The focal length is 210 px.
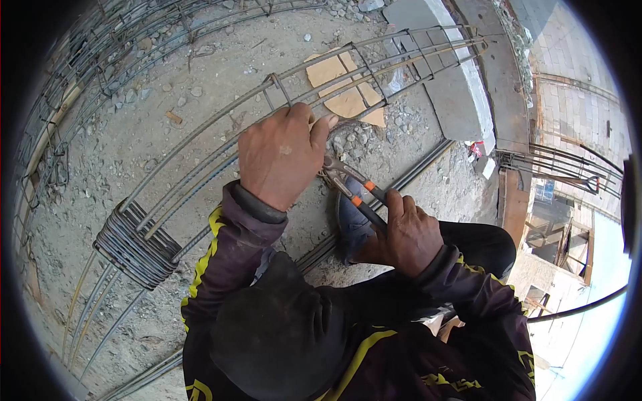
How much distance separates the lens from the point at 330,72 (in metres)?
0.49

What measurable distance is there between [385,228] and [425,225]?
0.194ft

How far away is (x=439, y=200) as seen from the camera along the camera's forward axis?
0.83 metres

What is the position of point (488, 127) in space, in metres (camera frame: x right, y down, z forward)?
(0.639, -0.305, 0.563)

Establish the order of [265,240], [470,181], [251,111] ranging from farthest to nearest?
[470,181] > [251,111] > [265,240]

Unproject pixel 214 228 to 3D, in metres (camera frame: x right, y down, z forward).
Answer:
(-0.120, 0.025, 0.203)

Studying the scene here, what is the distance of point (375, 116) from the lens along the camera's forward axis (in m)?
0.58

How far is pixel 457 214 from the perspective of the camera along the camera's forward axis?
0.94m

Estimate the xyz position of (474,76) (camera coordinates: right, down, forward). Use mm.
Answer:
(541, -468, 477)

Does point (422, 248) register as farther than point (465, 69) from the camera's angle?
No

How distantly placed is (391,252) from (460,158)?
34.55 inches

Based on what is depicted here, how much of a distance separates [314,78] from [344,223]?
1.308ft

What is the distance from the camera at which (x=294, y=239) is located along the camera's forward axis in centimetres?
56.3

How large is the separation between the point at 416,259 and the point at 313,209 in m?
0.36

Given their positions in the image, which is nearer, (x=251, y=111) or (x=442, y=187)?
(x=251, y=111)

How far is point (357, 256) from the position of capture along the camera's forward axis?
59.0cm

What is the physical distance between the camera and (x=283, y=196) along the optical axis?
0.648 feet

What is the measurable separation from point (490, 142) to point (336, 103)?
98.3 centimetres

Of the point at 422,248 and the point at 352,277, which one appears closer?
the point at 422,248

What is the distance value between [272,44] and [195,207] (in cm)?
45.8

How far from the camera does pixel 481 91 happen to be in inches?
20.06

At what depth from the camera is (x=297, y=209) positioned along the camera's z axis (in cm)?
54.9

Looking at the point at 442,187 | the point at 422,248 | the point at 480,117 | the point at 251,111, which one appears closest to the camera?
the point at 422,248
